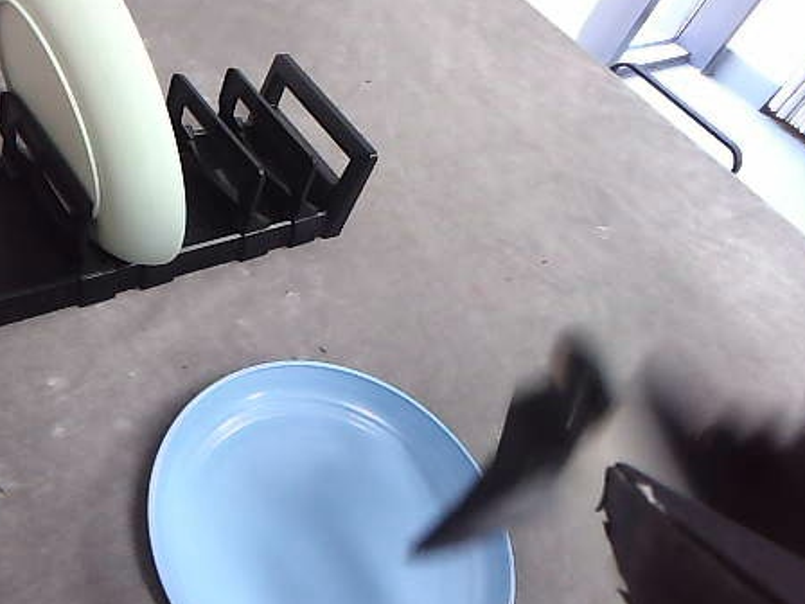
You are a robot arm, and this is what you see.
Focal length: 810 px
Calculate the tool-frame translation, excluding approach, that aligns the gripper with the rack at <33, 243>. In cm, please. Left by 16.5 centimeters and down by 7.4 centimeters.
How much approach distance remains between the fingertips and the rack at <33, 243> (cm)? 37.6 centimeters.
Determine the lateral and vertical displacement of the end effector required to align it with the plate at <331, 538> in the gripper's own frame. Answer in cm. Right by 1.6 centimeters and down by 20.1 centimeters.
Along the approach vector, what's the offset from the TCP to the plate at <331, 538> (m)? 0.257 meters.
